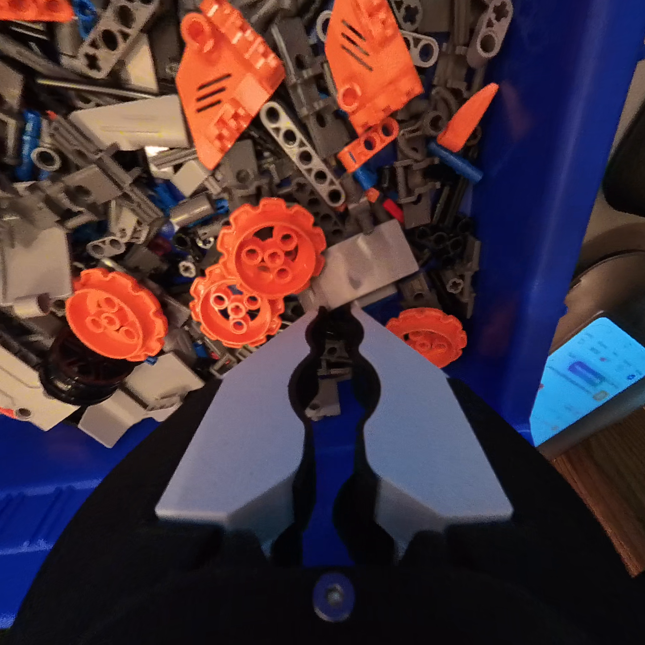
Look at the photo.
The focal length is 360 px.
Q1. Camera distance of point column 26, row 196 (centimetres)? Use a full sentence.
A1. Judging by eye, point column 26, row 196 is 13 centimetres from the camera.

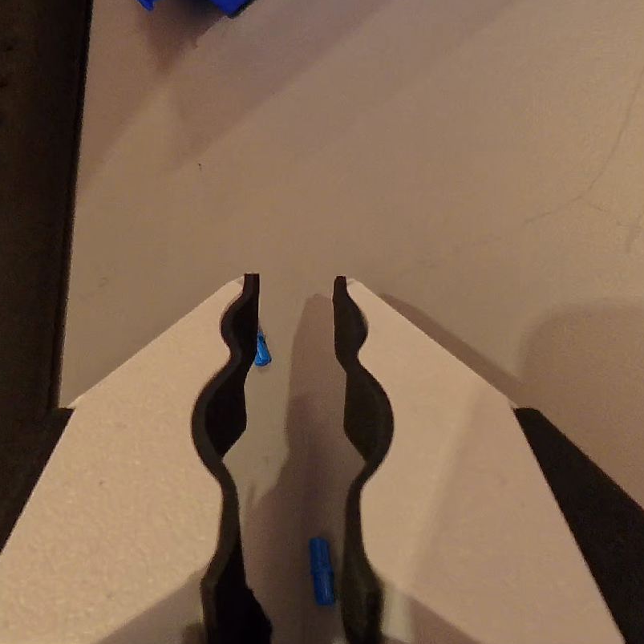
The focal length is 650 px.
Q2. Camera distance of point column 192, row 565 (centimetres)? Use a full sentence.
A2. Judging by eye, point column 192, row 565 is 7 centimetres from the camera.

